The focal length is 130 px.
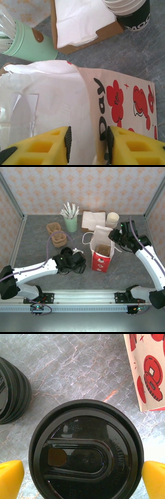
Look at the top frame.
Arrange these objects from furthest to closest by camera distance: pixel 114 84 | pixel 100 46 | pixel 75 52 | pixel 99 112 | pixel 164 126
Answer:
pixel 75 52 → pixel 100 46 → pixel 164 126 → pixel 114 84 → pixel 99 112

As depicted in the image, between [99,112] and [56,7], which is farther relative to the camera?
[56,7]

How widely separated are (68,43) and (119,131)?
1.174ft

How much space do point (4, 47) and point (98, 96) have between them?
358 millimetres

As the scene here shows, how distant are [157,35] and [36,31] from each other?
345mm

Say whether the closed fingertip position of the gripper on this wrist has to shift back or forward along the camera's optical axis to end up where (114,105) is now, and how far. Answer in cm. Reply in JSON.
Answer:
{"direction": "forward", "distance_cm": 3.3}

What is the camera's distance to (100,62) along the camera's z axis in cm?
38.7

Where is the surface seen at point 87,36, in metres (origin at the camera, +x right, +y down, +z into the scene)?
(0.014, -0.126, 0.370)

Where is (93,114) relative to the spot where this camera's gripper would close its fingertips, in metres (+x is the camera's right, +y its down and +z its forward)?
(0.004, -0.012, 0.002)

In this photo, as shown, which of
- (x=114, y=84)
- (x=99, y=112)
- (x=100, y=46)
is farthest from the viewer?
(x=100, y=46)

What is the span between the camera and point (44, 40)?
44.3 cm

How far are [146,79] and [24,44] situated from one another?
344 mm

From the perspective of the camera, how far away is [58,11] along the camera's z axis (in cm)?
45.3

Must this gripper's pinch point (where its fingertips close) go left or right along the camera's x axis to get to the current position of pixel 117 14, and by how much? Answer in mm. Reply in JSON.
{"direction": "right", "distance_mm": 68}

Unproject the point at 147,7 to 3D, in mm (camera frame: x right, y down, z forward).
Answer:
(134, -156, 268)

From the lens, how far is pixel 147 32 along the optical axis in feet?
1.06

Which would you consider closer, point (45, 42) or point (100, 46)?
point (100, 46)

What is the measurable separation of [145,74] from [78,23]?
23.9 cm

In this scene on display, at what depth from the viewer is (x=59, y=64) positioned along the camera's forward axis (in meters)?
0.12

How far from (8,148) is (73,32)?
1.252 ft

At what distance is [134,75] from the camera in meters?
0.33

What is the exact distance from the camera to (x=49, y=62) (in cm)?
12.8

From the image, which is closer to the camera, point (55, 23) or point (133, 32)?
point (133, 32)

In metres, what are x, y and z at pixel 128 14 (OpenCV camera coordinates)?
(0.092, -0.135, 0.260)

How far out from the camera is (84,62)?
0.42 meters

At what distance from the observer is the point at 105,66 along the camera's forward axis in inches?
14.84

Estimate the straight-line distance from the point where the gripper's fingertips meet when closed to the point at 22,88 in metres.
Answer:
0.09
